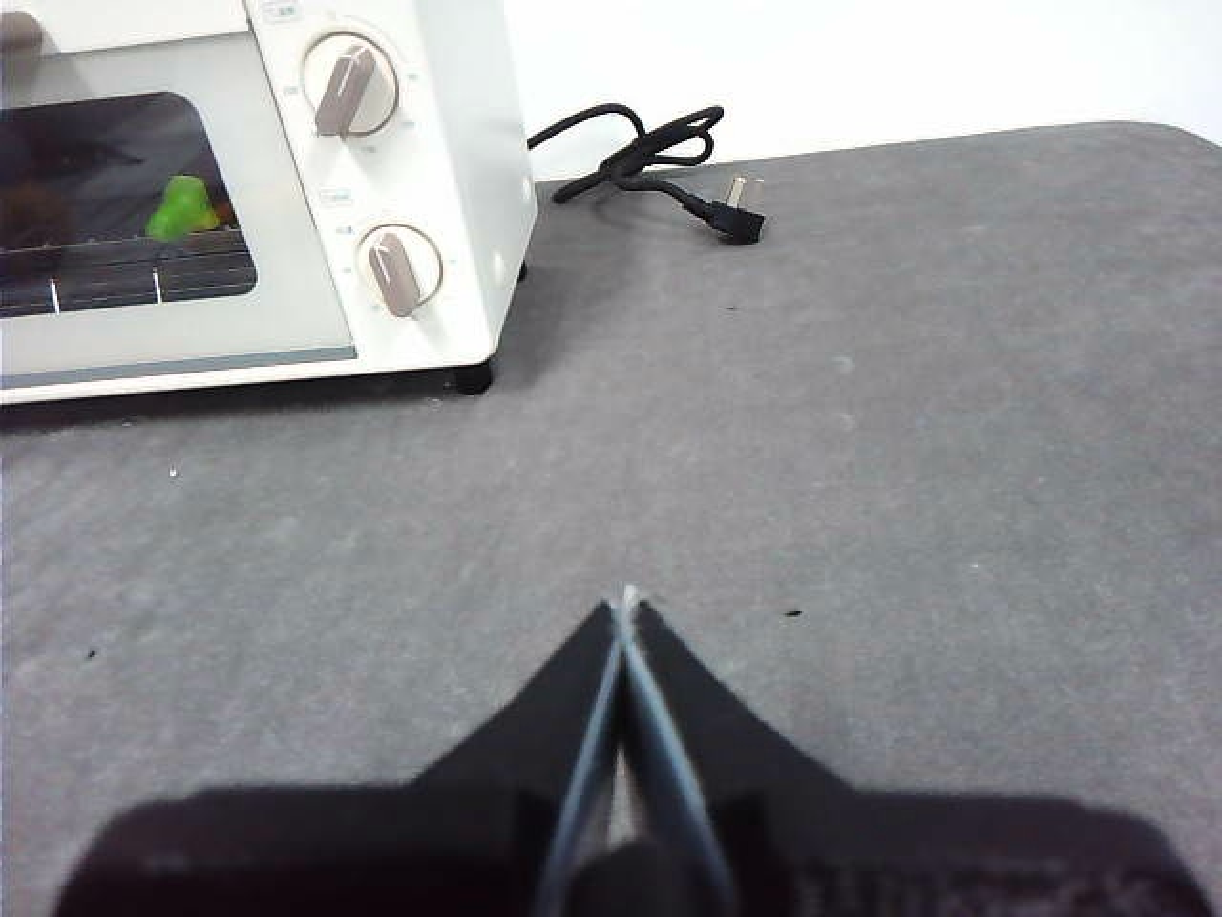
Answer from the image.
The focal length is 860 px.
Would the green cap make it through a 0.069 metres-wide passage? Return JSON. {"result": true}
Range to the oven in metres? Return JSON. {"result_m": 0.35}
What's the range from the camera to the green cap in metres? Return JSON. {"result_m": 0.38}
